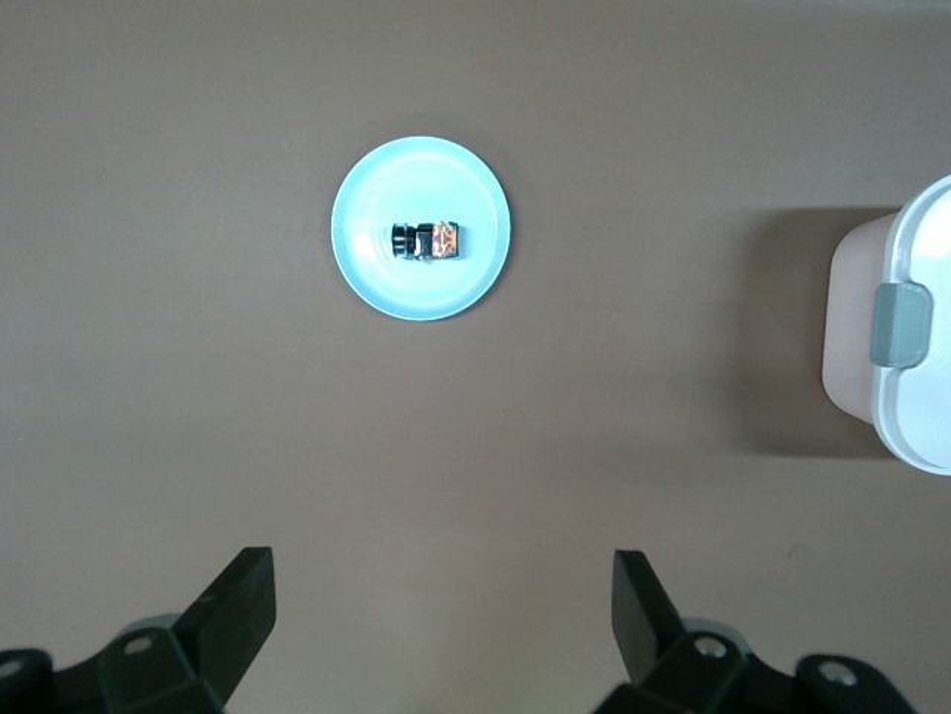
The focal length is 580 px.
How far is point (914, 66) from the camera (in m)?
0.559
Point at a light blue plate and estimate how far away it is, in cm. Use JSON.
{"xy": [418, 179], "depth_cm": 59.3}
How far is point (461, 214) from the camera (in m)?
0.596
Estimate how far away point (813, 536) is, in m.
0.621
